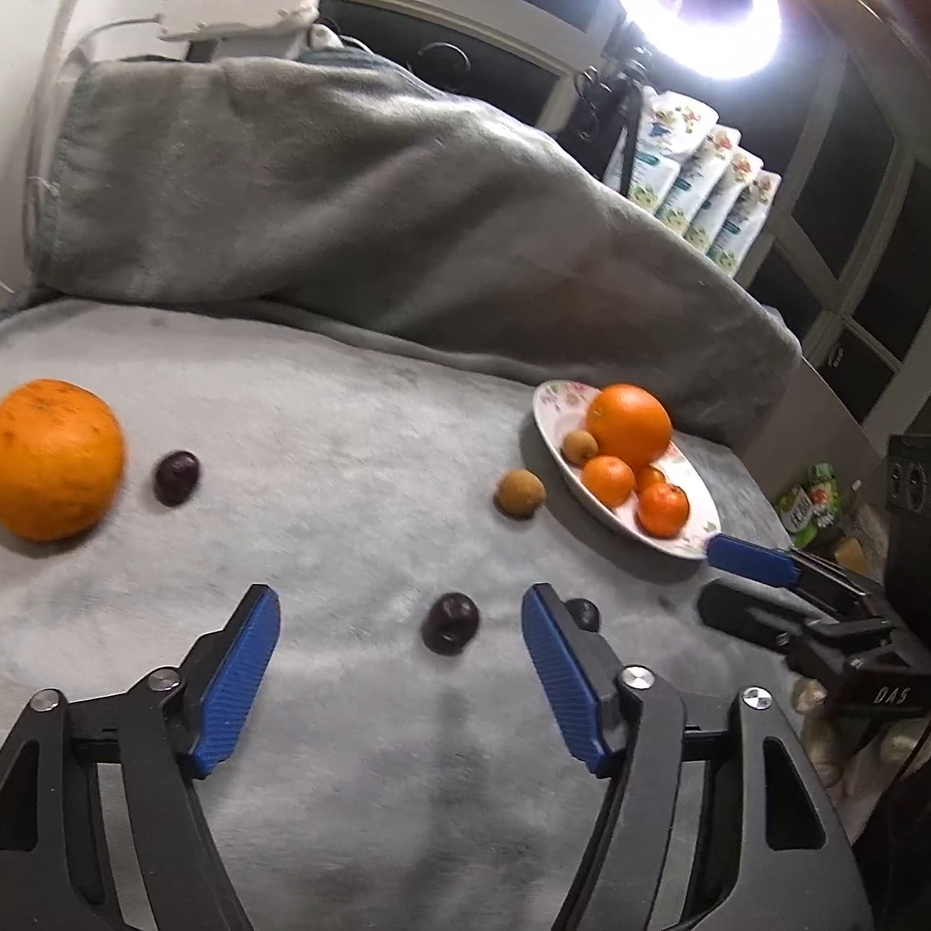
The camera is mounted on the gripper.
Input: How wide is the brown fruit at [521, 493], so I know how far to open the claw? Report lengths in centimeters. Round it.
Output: Roughly 3 cm.
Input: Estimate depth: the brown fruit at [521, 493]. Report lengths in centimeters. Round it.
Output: I'd estimate 24 cm.
